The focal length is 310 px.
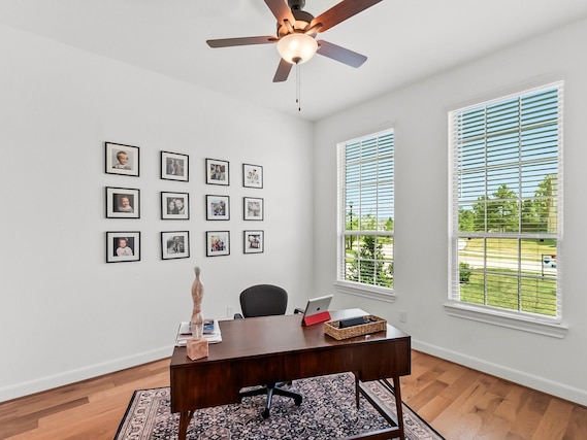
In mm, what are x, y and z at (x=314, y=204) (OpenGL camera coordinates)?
(316, 235, -4787)

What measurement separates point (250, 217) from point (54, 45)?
2.48 meters

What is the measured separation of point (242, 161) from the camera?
3976 millimetres

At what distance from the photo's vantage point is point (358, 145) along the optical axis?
4235 mm

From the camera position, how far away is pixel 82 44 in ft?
9.13

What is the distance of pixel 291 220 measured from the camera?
4.49m

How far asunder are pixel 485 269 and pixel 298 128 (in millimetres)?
3001

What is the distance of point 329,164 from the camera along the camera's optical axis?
456cm

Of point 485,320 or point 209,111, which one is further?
point 209,111

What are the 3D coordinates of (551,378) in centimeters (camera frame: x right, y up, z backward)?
(210, -129, -254)

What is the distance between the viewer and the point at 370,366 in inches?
74.0

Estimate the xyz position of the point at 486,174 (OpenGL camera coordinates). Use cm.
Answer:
(184, 43, -299)

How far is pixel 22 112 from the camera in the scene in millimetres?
2593

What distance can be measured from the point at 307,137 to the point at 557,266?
3.34 meters

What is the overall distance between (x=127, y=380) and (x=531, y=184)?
397cm

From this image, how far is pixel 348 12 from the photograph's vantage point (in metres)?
1.75

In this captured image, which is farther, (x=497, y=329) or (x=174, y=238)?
(x=174, y=238)

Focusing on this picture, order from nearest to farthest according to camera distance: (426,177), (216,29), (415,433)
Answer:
(415,433)
(216,29)
(426,177)

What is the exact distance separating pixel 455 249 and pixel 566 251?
0.90 metres

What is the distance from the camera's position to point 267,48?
111 inches

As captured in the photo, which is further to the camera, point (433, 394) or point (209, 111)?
point (209, 111)

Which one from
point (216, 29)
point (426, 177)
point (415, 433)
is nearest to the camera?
point (415, 433)

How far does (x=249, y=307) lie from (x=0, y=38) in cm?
296
